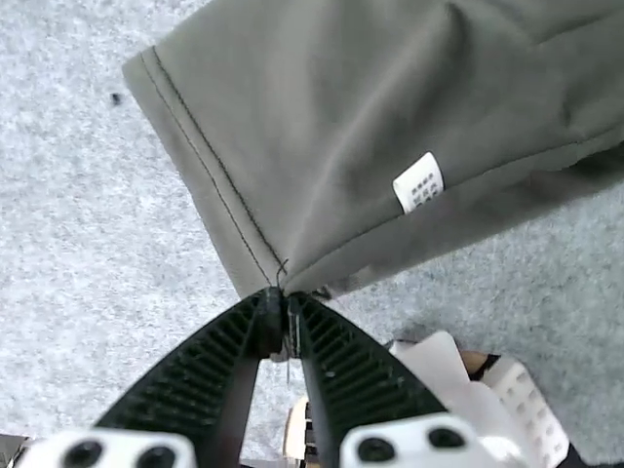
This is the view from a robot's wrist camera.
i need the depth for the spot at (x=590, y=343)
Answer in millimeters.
214mm
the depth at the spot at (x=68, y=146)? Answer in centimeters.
22.7cm
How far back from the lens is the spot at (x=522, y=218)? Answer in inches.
7.8in
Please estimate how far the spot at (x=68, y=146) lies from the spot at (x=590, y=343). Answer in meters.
0.276m
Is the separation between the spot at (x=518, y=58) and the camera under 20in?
yes
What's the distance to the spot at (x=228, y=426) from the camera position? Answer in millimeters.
87mm
